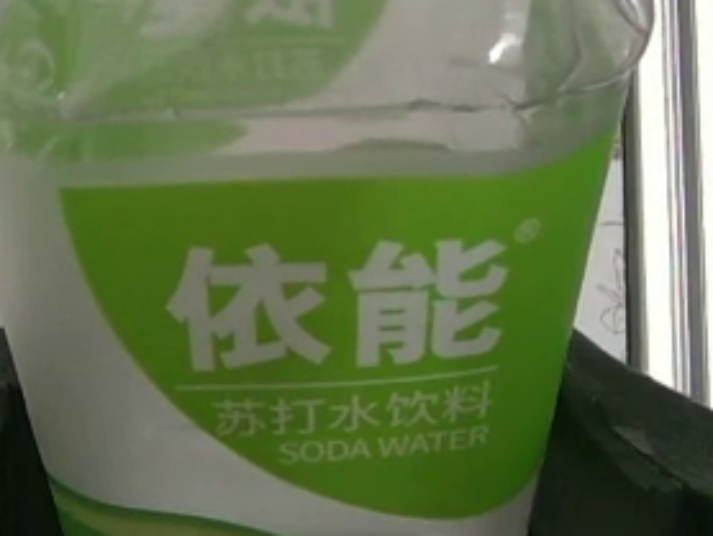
the spot at pixel [37, 70] observed depth ... 0.070 m
camera-to-spot at pixel [355, 424] distance ... 0.087 m
the spot at pixel [486, 70] z distance from camera ... 0.072 m
true distance the spot at pixel [106, 73] to the spot at pixel [355, 424] ... 0.037 m
viewer distance to the spot at pixel [88, 347] ... 0.083 m
farther from camera (the spot at pixel [409, 150] vs the spot at pixel [665, 132]) ... The spot at pixel [665, 132]
distance camera to the spot at pixel [106, 73] ... 0.069 m
